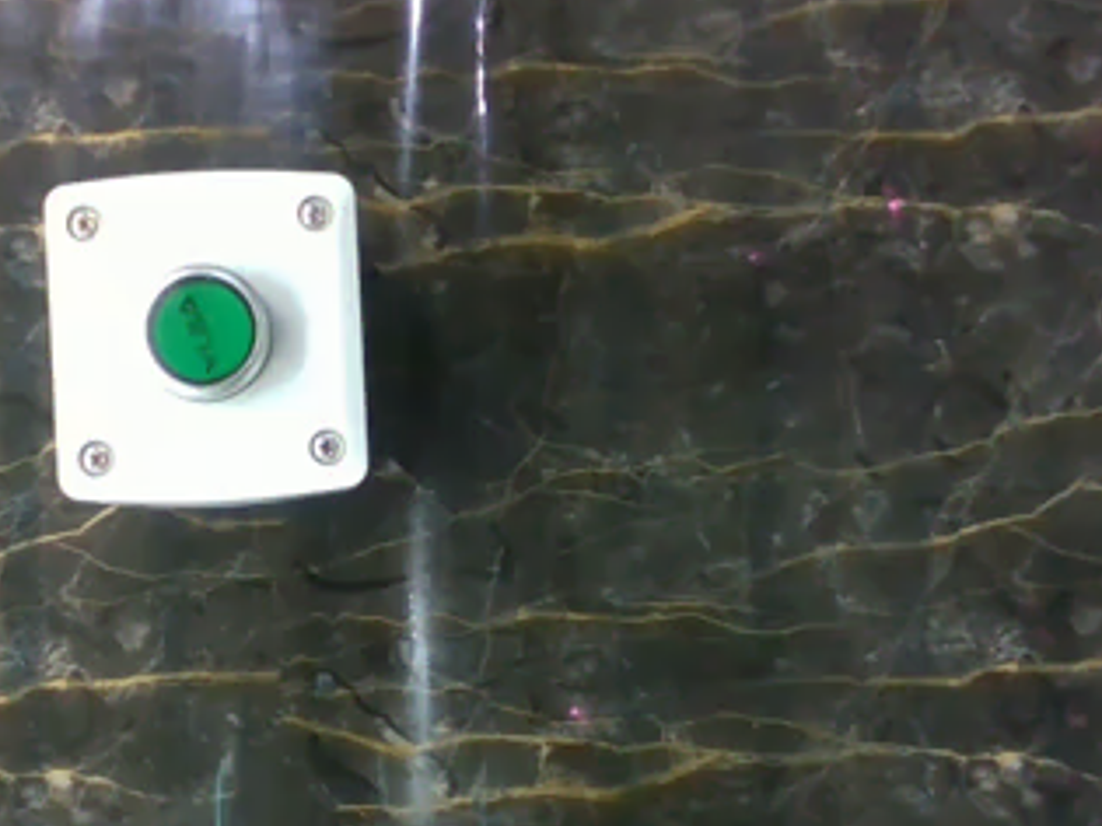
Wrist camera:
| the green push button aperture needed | 2.5 cm |
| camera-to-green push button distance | 33.6 cm |
